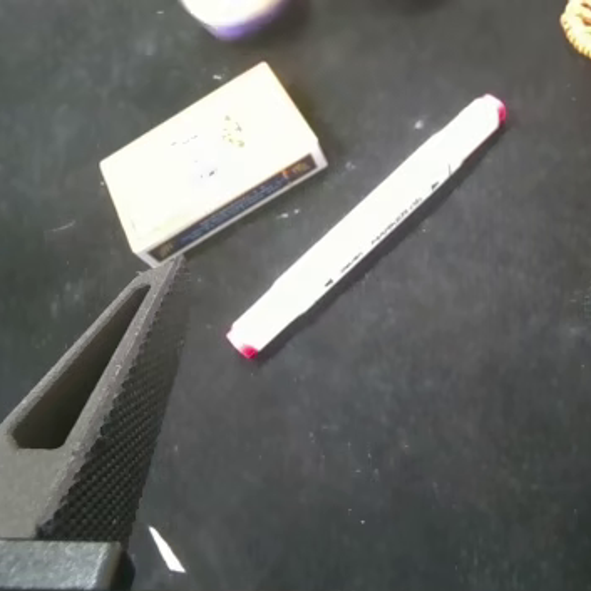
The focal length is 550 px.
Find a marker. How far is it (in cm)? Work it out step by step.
Pixel: (390, 203)
Edge pixels: (235, 347), (500, 102)
Span in the image = sqrt((500 - 235)^2 + (347 - 102)^2) = 361 px
Actual span ≈ 15.0 cm
Distance from the camera = focal length * actual span / span in the image = 550 * 15.0 / 361 = 22.9 cm
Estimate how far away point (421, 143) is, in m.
0.244
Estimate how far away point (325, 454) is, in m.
0.204
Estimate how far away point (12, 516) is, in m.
0.069
